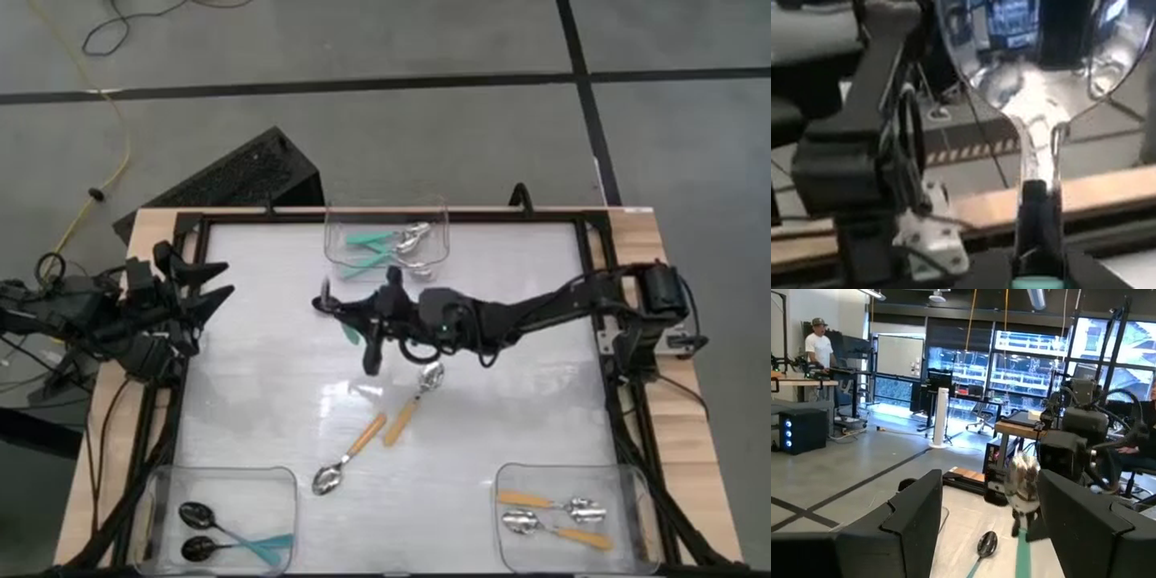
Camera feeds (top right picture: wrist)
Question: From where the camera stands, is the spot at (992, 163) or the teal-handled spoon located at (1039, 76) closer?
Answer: The teal-handled spoon located at (1039, 76).

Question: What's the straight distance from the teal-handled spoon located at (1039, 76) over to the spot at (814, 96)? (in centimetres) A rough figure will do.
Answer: 80 centimetres.

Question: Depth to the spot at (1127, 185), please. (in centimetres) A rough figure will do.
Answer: 62 centimetres.

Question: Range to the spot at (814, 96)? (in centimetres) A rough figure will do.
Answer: 86 centimetres.

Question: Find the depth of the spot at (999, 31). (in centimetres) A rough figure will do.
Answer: 10 centimetres.

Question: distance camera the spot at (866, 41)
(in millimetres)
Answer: 547 millimetres.

